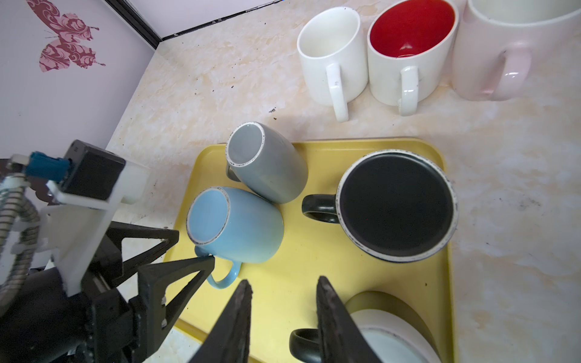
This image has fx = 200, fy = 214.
Prompt: how far till the fingertips are even with the matte black end mug at (392, 206)
I need it in inches. Just the number.
Response: 2.6

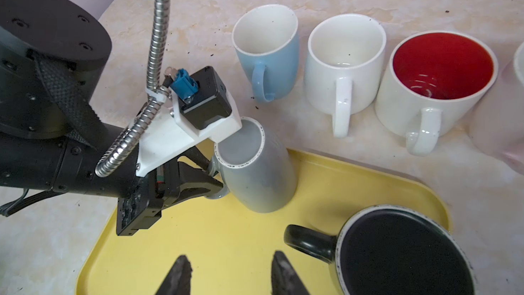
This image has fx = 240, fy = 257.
Prompt: how far till the fingertips are even with the blue mug at (265, 29)
I need it in inches. Just the number.
Response: 11.6

